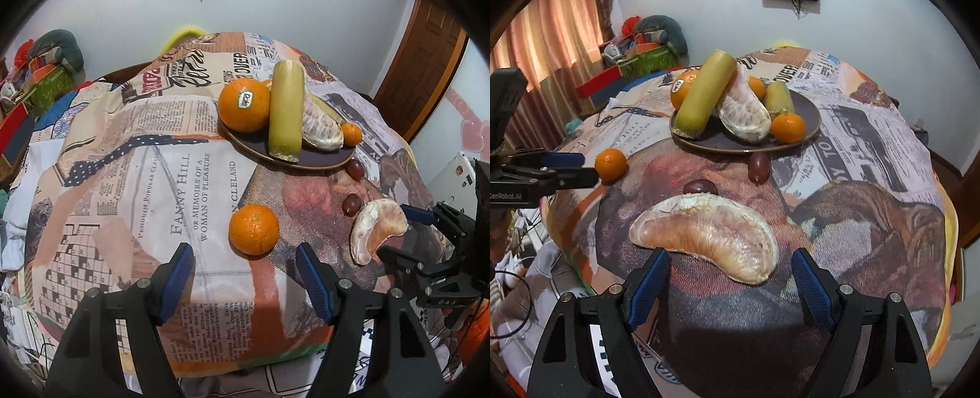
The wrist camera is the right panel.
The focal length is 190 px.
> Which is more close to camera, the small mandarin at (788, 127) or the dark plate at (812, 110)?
The small mandarin.
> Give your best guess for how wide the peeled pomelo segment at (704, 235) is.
~4.2 centimetres.
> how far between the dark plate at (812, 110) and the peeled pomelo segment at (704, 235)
~20.7 centimetres.
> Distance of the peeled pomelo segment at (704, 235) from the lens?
~11.5 centimetres.
